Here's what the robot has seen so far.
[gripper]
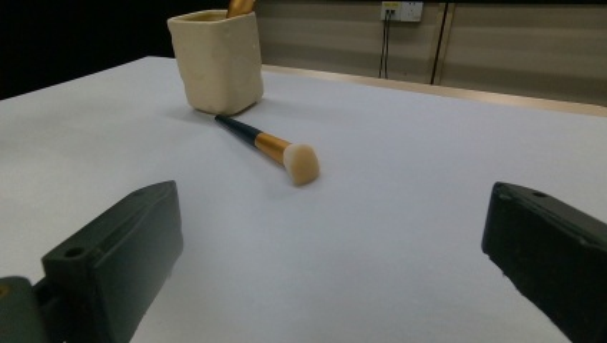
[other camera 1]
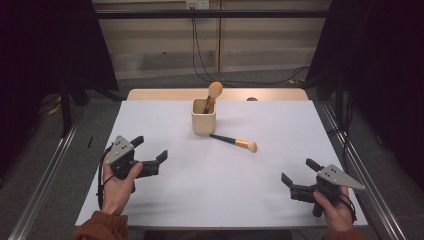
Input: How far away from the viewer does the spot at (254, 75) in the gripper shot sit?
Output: The depth is 15 inches.
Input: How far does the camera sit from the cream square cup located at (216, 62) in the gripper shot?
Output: It's roughly 13 inches from the lens.
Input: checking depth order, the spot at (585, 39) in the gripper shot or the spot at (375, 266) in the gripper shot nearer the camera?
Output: The spot at (375, 266) in the gripper shot is nearer the lens.
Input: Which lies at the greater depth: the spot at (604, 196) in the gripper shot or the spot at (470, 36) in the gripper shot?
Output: The spot at (470, 36) in the gripper shot is more distant.
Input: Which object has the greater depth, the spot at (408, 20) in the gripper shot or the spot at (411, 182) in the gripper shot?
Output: The more distant is the spot at (408, 20) in the gripper shot.
